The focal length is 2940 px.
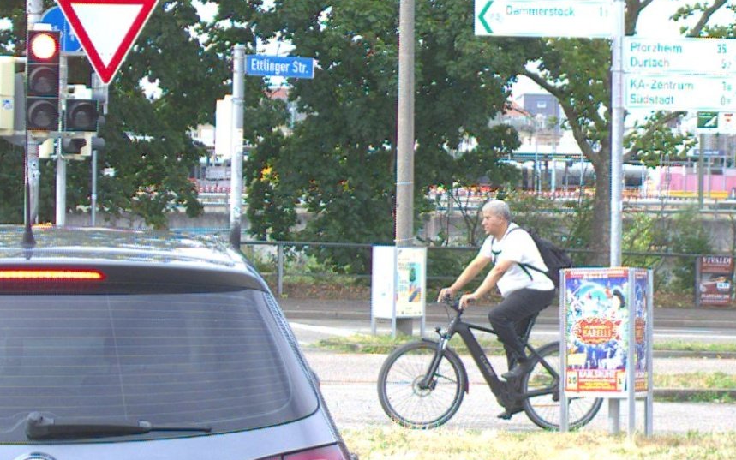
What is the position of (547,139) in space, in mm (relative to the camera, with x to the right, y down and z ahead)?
(3003, -1514, 49233)

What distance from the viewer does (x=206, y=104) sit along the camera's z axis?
5060cm

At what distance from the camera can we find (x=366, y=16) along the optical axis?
4665 centimetres

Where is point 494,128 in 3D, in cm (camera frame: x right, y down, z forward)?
(206, -163, 4781)

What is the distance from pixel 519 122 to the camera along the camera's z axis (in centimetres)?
4794

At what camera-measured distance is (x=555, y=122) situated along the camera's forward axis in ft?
167

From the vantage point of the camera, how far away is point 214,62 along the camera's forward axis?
48.0 metres

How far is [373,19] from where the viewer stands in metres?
46.4

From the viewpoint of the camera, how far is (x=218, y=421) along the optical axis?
810 centimetres

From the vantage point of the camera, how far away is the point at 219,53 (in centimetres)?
4811

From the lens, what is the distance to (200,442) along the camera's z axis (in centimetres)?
804

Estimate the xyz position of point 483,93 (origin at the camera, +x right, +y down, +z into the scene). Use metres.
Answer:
(1.88, -2.20, 47.83)
